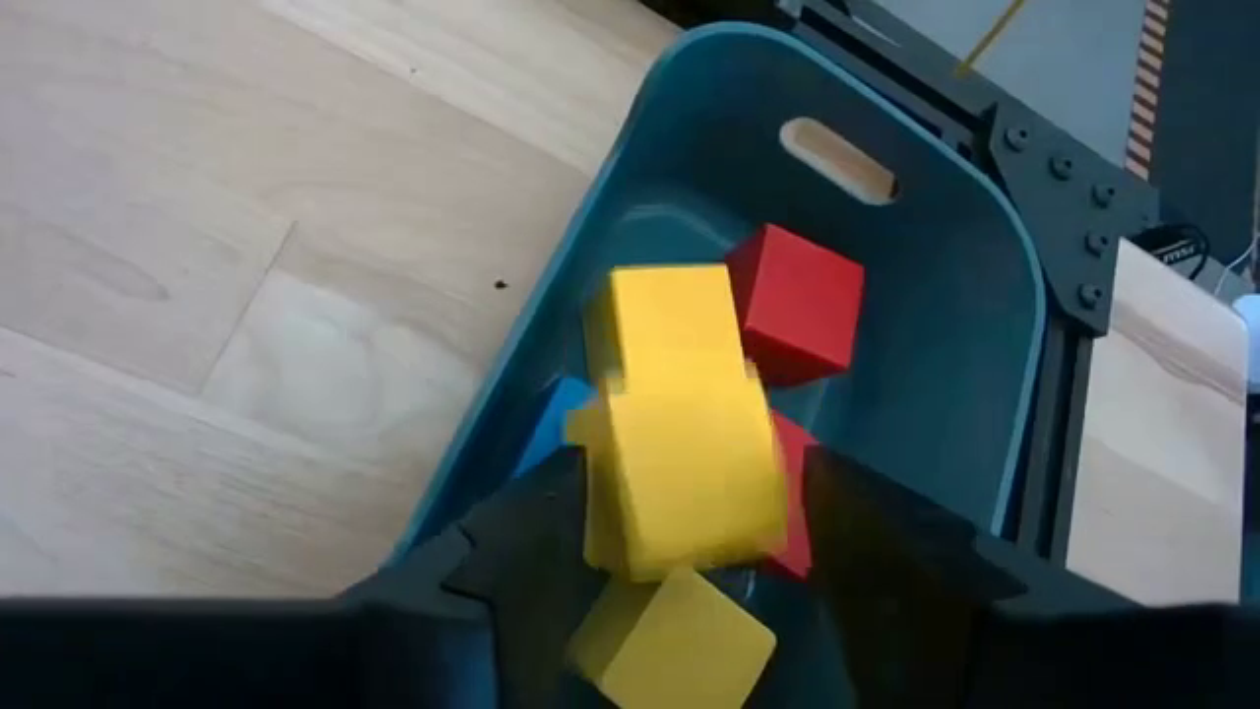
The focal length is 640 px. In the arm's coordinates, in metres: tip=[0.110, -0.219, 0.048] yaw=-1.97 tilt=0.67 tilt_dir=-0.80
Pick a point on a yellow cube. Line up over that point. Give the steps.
Yellow cube: at (658, 322)
Going straight down, the gripper lands at: (696, 464)
Offset right in the image ≈ 0.002 m
Offset up in the image ≈ 0.033 m
Image right, in the arm's axes = (cos(yaw), sin(yaw)) = (cos(-1.97), sin(-1.97)) = (-0.389, -0.921)
Image up, in the arm's axes = (-sin(yaw), cos(yaw)) = (0.921, -0.389)
Move = offset right * image right + offset up * image up = 0.002 * (-0.389, -0.921) + 0.033 * (0.921, -0.389) = (0.030, -0.015) m
Target = tip + move = (0.110, -0.219) + (0.030, -0.015) = (0.140, -0.234) m
Distance to move = sqrt(0.030^2 + (-0.015)^2) = 0.034 m
Lined up before moving (within 0.02 m)? 0.034 >= 0.02, so no
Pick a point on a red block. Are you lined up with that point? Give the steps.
Red block: at (794, 278)
Going straight down, the gripper lands at: (696, 464)
Offset right in the image ≈ 0.038 m
Offset up in the image ≈ 0.049 m
Image right, in the arm's axes = (cos(yaw), sin(yaw)) = (cos(-1.97), sin(-1.97)) = (-0.389, -0.921)
Image up, in the arm's axes = (-sin(yaw), cos(yaw)) = (0.921, -0.389)
Move = offset right * image right + offset up * image up = 0.038 * (-0.389, -0.921) + 0.049 * (0.921, -0.389) = (0.030, -0.054) m
Target = tip + move = (0.110, -0.219) + (0.030, -0.054) = (0.140, -0.273) m
Distance to move = sqrt(0.030^2 + (-0.054)^2) = 0.062 m
Lined up (within 0.02 m)? 0.062 >= 0.02, so no
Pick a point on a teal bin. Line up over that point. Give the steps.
Teal bin: at (701, 178)
Going straight down, the gripper lands at: (696, 464)
Offset right in the image ≈ 0.020 m
Offset up in the image ≈ 0.080 m
Image right, in the arm's axes = (cos(yaw), sin(yaw)) = (cos(-1.97), sin(-1.97)) = (-0.389, -0.921)
Image up, in the arm's axes = (-sin(yaw), cos(yaw)) = (0.921, -0.389)
Move = offset right * image right + offset up * image up = 0.020 * (-0.389, -0.921) + 0.080 * (0.921, -0.389) = (0.066, -0.050) m
Target = tip + move = (0.110, -0.219) + (0.066, -0.050) = (0.176, -0.269) m
Distance to move = sqrt(0.066^2 + (-0.050)^2) = 0.083 m
Lined up before moving (within 0.02 m)? 0.083 >= 0.02, so no
